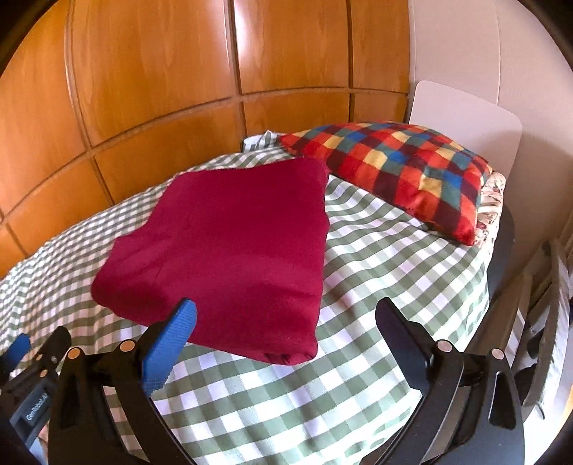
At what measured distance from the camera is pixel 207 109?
1.426ft

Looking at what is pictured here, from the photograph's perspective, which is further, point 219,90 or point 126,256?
point 219,90

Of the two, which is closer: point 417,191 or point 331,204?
point 417,191

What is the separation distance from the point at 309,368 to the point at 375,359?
5.5cm

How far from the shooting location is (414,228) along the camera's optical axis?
262mm

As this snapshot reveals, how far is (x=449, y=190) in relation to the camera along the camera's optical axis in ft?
0.800

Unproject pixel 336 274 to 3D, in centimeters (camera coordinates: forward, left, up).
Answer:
(21.5, -5.0, -3.6)

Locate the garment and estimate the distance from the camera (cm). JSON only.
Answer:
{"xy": [229, 250], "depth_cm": 17.1}

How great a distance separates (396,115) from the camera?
2.465ft

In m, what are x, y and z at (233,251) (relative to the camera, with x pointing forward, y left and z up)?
(0.171, 0.042, -0.010)

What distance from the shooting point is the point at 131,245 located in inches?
6.67

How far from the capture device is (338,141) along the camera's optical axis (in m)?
0.386

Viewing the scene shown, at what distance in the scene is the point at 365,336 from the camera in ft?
0.545

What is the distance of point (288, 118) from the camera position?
55.3cm

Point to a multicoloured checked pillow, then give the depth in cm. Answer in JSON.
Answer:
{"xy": [401, 172], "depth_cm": 29.0}

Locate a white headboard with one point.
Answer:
(466, 122)

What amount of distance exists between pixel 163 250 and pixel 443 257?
29.8 cm

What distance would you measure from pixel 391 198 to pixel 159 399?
359 millimetres

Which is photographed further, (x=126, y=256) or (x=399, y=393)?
(x=126, y=256)

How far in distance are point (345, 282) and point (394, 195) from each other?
163 millimetres
